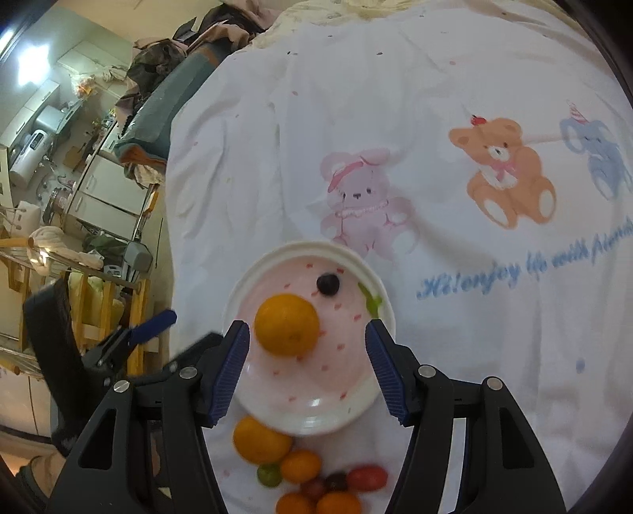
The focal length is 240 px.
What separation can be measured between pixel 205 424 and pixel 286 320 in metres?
0.149

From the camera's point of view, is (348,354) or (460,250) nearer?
(460,250)

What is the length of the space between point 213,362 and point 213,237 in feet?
0.958

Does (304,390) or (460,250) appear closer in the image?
(460,250)

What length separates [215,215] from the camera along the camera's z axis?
14.14 inches

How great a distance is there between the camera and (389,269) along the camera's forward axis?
0.712 feet

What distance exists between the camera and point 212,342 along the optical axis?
0.161 m

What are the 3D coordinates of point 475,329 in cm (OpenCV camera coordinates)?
(13.7, 5.4, 15.9)

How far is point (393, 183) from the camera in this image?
9.26 inches

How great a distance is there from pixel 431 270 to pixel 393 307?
48 mm

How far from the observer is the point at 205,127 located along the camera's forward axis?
0.413 metres

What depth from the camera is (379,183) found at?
243mm

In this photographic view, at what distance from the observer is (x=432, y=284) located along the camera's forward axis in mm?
192

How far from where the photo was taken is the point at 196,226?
0.361 metres

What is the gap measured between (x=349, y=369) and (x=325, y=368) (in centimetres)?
2.7

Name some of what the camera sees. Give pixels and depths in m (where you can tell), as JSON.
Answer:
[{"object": "dark grape", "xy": [328, 284], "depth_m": 0.240}, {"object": "green grape", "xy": [269, 475]}, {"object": "red tomato", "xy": [368, 477]}]

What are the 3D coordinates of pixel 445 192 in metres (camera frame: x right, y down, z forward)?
(0.133, -0.068, 0.201)
